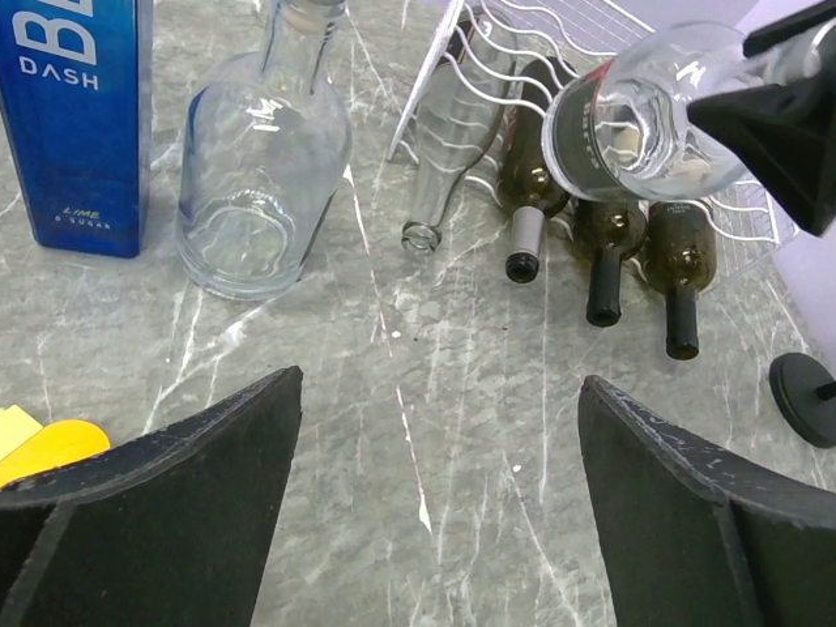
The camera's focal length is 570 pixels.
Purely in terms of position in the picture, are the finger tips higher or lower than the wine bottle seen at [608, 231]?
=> Lower
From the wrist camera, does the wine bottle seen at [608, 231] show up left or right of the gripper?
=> right
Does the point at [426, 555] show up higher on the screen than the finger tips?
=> No
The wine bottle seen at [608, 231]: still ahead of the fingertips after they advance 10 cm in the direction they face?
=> Yes
